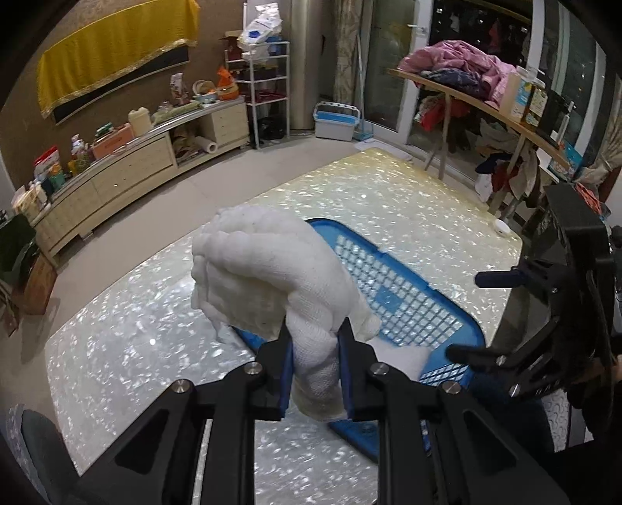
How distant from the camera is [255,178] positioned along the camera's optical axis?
1.382m

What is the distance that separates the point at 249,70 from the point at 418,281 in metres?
1.678

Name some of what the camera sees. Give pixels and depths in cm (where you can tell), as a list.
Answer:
- white knitted cloth (268,272): 10.5 cm
- blue plastic basket (463,338)

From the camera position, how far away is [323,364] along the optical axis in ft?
0.328

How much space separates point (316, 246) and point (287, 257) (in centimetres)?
1.7

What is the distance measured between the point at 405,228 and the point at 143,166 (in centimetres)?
149.3

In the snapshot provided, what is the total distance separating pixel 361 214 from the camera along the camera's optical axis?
519 millimetres

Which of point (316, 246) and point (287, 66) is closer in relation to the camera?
point (316, 246)

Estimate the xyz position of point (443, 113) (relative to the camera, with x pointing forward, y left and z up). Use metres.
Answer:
(0.712, -0.513, 0.585)

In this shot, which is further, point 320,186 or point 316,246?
point 320,186

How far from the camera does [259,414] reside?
0.064 m

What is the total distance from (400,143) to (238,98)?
1379 millimetres

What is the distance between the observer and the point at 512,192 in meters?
0.631

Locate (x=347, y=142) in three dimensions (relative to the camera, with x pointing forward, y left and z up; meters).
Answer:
(1.774, -0.273, 0.967)

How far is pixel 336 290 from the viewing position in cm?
10.6

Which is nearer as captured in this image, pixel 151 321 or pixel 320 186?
pixel 151 321

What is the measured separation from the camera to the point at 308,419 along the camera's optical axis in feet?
0.863

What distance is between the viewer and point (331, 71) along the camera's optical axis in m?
1.583
